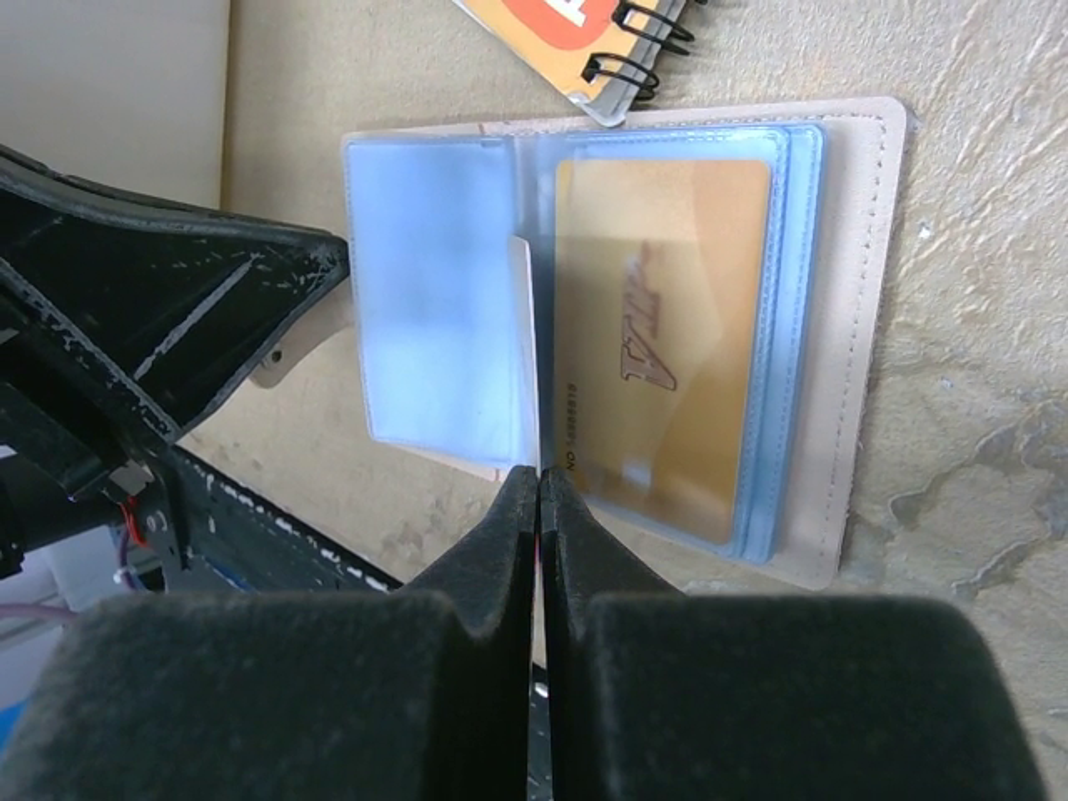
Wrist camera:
how long the orange-gold card @ (x=658, y=237) is? Answer: 8.5 centimeters
What distance separates the spiral notebook @ (x=594, y=49) from the orange-gold card @ (x=658, y=237)? Answer: 4.2 centimeters
Camera distance of the orange-gold card @ (x=658, y=237)? Answer: 14.4 centimeters
